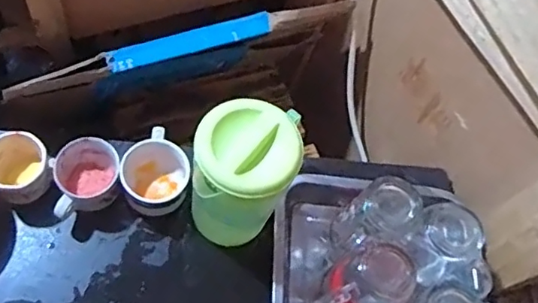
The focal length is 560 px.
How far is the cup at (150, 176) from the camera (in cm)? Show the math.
Opposite edges: (156, 126), (155, 216)
Real size ~ 11.9 cm
Size in pixels = sqrt((156 - 155)**2 + (216 - 126)**2) = 90 px
Depth = focal length * real size / size in pixels = 560 * 11.9 / 90 = 74.0 cm
